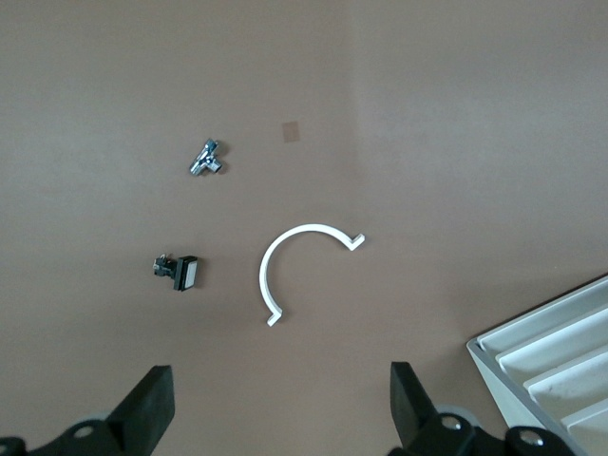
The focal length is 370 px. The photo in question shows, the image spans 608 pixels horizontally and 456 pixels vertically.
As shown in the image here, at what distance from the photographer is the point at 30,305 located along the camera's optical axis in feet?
1.96

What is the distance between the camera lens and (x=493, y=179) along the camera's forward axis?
0.55 metres

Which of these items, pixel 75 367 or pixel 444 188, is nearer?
pixel 444 188

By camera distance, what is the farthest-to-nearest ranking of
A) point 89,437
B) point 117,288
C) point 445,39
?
point 117,288 > point 445,39 > point 89,437

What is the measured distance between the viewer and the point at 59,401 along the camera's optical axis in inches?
24.13

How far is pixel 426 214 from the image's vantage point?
56.1 centimetres

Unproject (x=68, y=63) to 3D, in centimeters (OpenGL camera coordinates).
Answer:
(-36.1, 25.7, -55.4)

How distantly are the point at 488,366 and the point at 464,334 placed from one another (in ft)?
0.26

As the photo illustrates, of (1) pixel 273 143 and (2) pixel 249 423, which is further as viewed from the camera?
(2) pixel 249 423

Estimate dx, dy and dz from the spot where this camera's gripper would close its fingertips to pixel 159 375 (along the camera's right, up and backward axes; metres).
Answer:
(-0.046, 0.008, 0.025)

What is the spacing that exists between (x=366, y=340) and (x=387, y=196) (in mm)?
230

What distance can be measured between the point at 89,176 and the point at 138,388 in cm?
54.2

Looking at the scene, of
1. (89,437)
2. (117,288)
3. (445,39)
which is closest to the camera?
(89,437)

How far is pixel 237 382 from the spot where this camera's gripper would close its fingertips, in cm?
48.3

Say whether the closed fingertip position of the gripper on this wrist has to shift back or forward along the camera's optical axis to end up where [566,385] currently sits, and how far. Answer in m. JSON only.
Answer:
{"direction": "forward", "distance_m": 0.258}

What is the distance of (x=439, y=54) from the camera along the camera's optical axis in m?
0.54

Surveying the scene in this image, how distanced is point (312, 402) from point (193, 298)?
256 mm

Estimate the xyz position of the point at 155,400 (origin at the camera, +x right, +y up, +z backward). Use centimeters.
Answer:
(-5.5, -6.1, -13.3)

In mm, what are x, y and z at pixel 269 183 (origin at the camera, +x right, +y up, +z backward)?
(-58, 74, -564)

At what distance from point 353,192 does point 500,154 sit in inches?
8.88

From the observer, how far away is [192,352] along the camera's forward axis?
1.957 ft

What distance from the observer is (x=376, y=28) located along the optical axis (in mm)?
535

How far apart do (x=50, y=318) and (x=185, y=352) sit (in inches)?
9.02

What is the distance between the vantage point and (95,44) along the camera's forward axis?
550 mm

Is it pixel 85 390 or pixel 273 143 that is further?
pixel 85 390

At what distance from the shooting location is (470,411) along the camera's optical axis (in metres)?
0.59

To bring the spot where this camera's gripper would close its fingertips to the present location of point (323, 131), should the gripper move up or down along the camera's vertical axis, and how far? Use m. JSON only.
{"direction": "up", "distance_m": 0.213}
